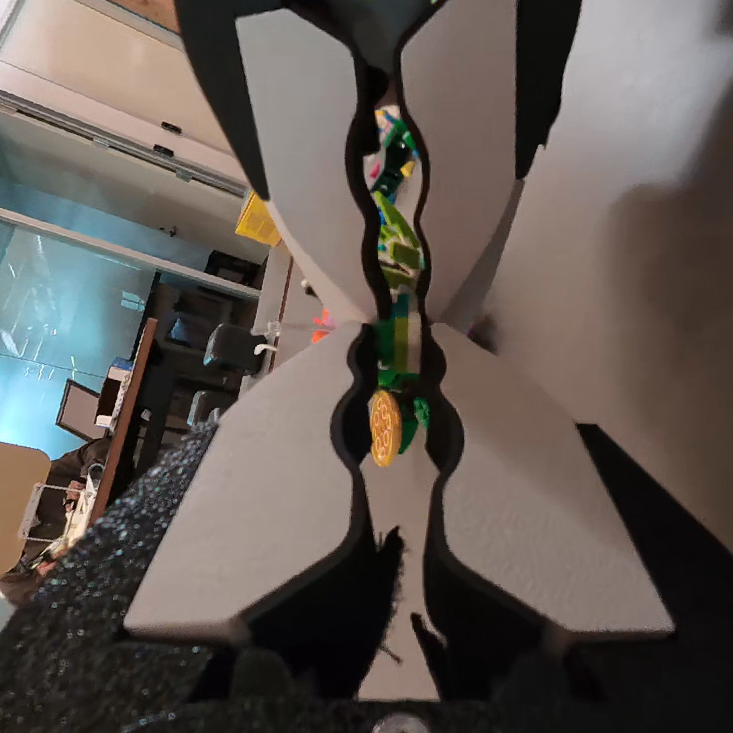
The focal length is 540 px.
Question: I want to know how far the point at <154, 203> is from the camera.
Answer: 4.925 m.

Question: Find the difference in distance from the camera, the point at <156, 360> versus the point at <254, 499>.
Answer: 1.839 m.

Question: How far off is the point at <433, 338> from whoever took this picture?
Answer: 0.118 m.

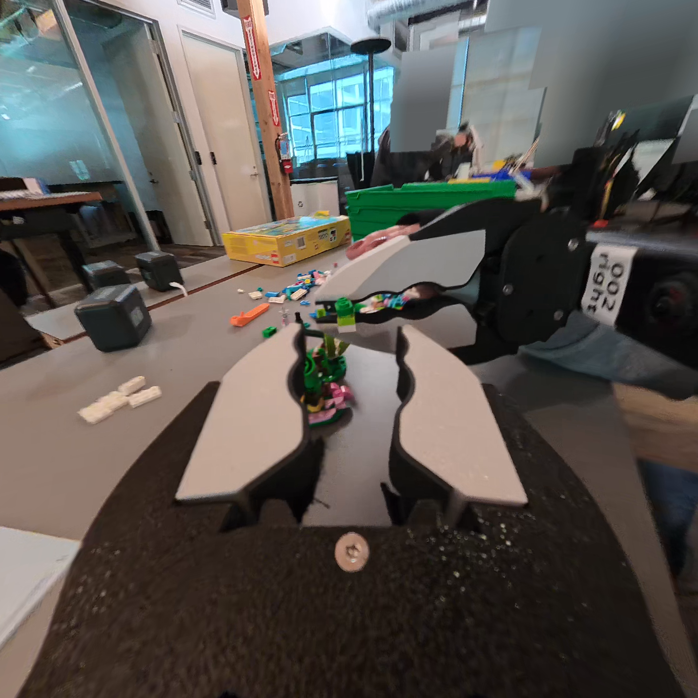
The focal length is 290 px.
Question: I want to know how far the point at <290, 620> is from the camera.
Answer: 0.042 m.

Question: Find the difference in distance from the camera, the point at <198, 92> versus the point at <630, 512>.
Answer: 3.566 m.

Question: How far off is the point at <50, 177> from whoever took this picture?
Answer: 2.800 m.

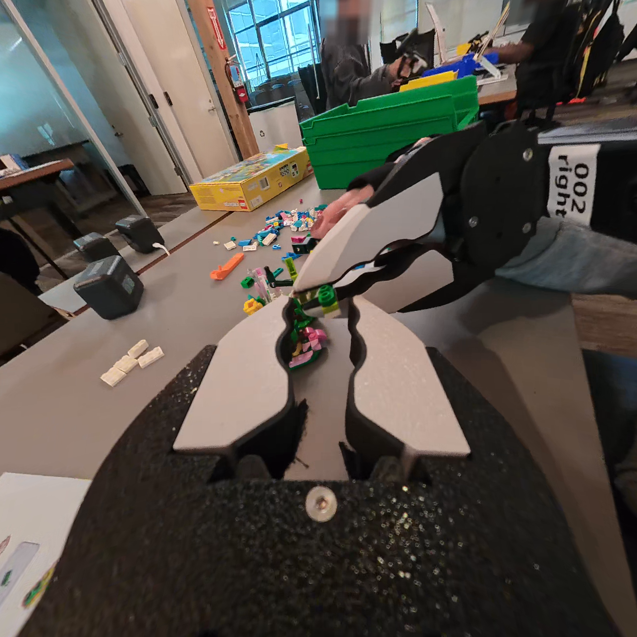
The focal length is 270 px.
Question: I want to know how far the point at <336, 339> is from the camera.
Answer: 0.255 m.

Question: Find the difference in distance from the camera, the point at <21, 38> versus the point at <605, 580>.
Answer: 2.402 m.

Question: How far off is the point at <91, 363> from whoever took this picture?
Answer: 0.305 m.

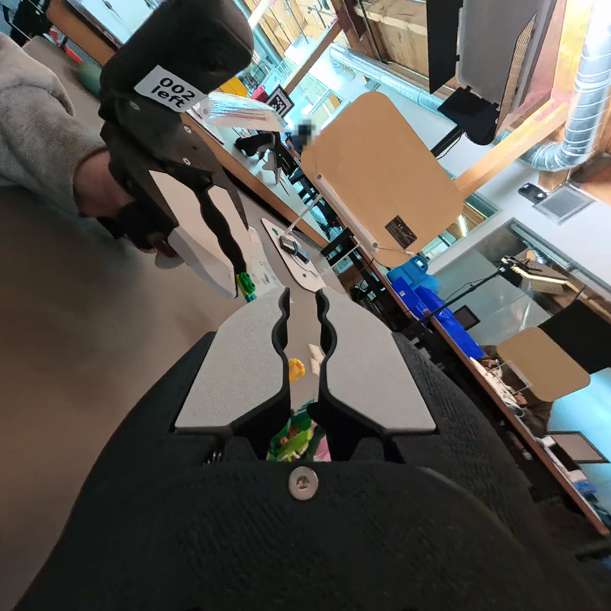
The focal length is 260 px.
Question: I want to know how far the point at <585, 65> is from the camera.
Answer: 1.735 m.

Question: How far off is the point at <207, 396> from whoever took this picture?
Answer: 0.071 m.

